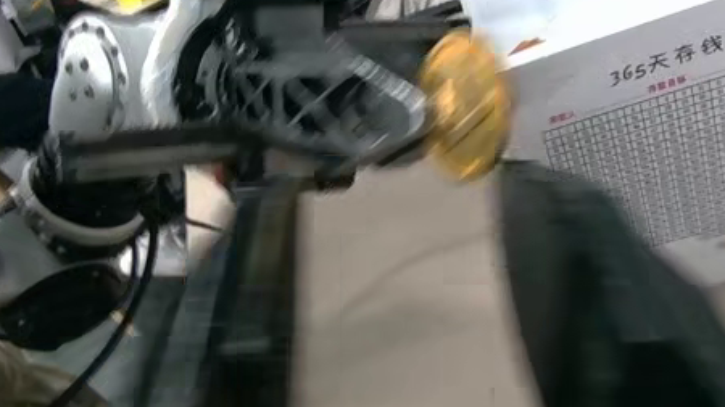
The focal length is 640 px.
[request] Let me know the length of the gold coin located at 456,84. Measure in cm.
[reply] approx. 2.8 cm
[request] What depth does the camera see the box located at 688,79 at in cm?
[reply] approx. 26.5 cm
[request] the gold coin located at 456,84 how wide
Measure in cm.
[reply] approx. 1.4 cm
